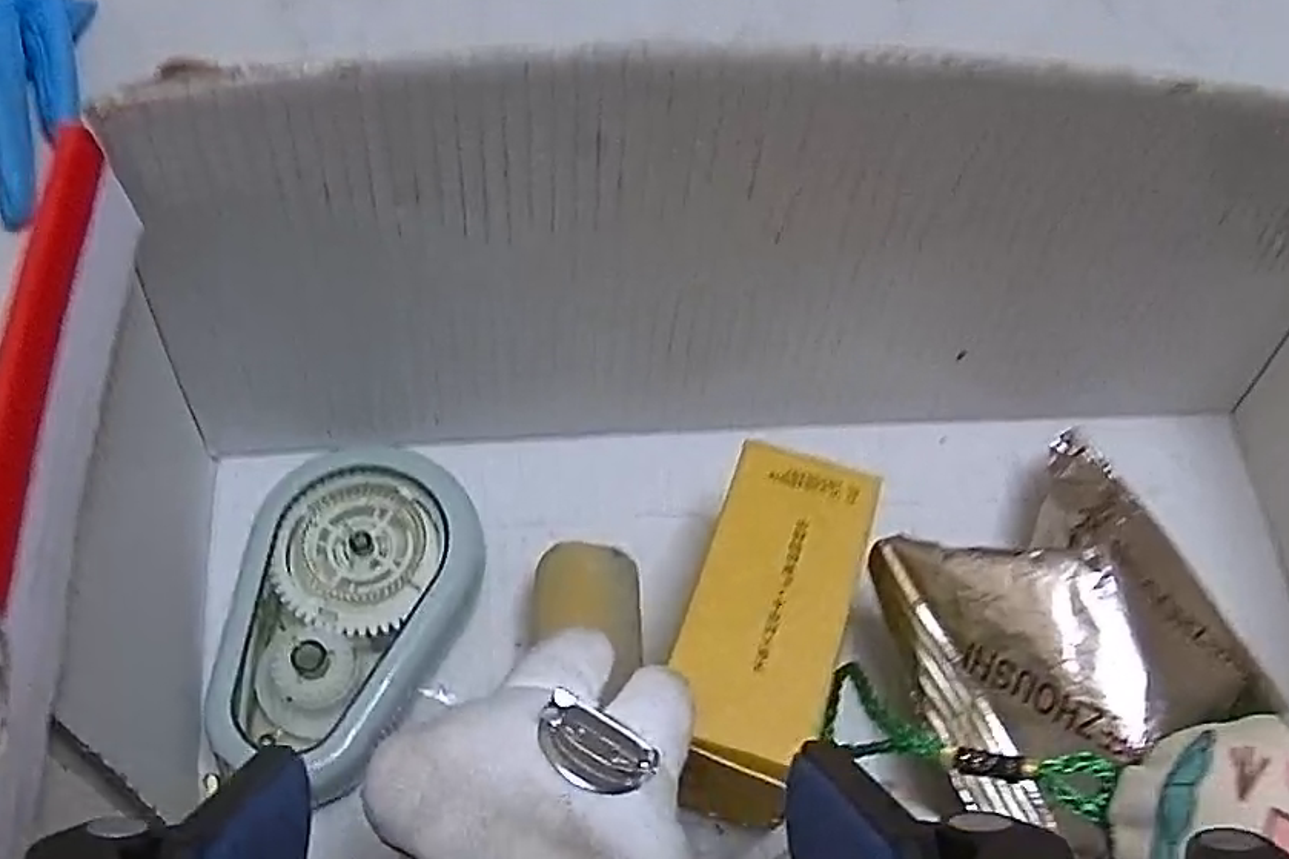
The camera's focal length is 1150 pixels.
Question: If you kept only the pixel columns with index above width / 2, would the grey-blue geared tape dispenser still be visible?
(1) yes
(2) no
Answer: (2)

Question: If this photo were turned upside down, which would then appear higher in it: the grey-blue geared tape dispenser or the white plush?
(1) the grey-blue geared tape dispenser
(2) the white plush
Answer: (2)

Question: If the camera swivels sideways, in which direction, right or left, does the grey-blue geared tape dispenser get centred before it is lost?
(1) left
(2) right
Answer: (1)

